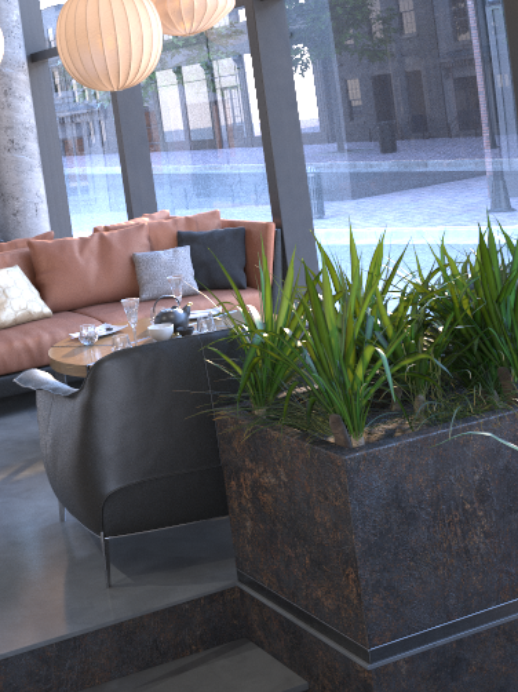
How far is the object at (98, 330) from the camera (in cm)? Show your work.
Edges: (68, 334), (122, 329)
Physical size ~ 25.9 cm
Apparent size = sqrt((122 - 68)**2 + (334 - 329)**2) = 54 px
Focal length ~ 1220 px
Depth = focal length * physical size / apparent size = 1220 * 25.9 / 54 = 585.1 cm
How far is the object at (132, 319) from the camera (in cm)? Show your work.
Edges: (122, 299), (135, 344)
Physical size ~ 20.4 cm
Apparent size = sqrt((135 - 122)**2 + (344 - 299)**2) = 47 px
Depth = focal length * physical size / apparent size = 1220 * 20.4 / 47 = 529.5 cm
